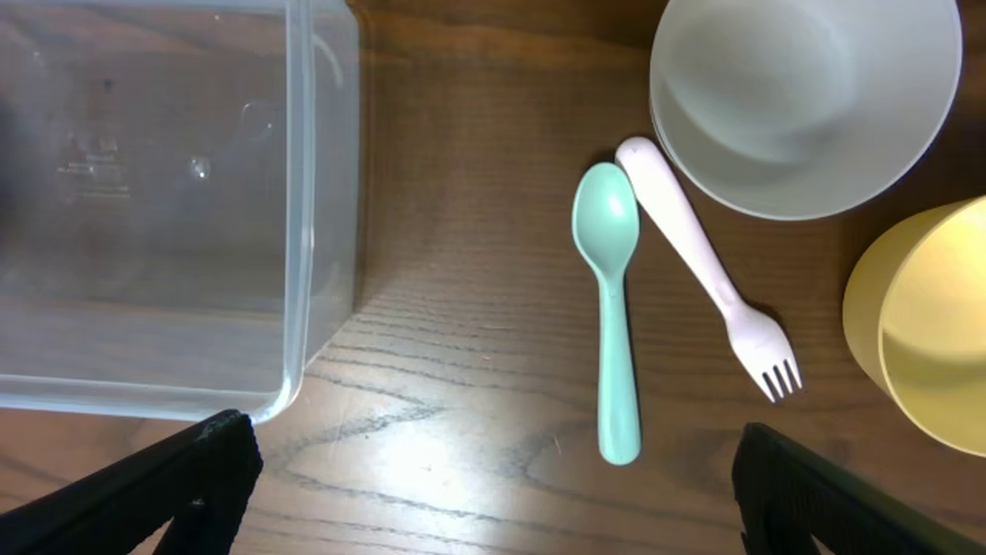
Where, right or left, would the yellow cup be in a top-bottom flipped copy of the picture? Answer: right
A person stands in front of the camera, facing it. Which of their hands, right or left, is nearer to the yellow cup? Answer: left
